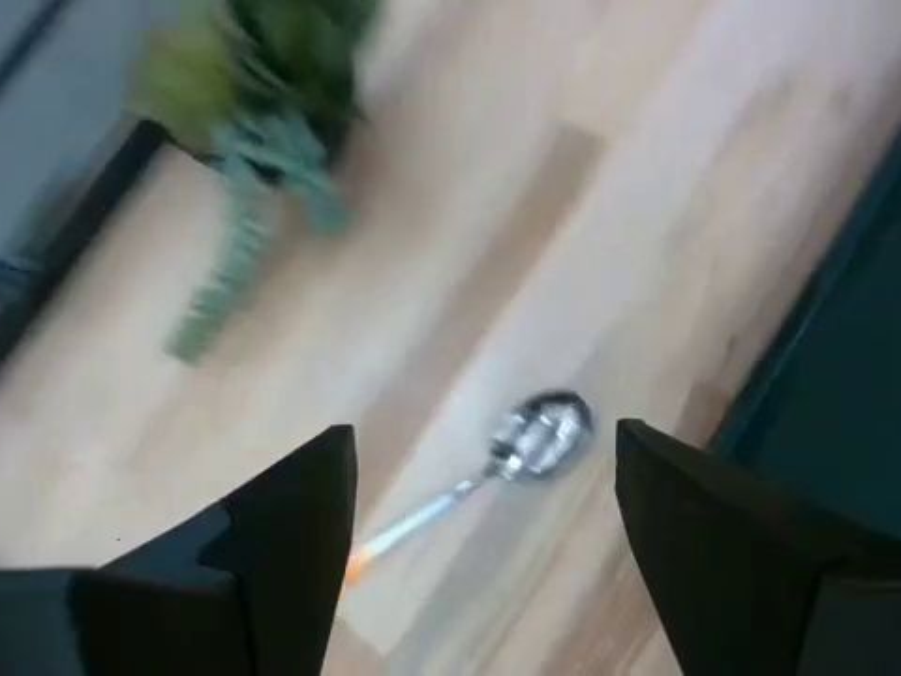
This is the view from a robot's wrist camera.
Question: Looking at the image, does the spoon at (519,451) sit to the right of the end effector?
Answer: yes

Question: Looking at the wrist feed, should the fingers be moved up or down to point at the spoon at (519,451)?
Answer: down

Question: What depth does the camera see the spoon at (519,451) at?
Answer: 286 mm

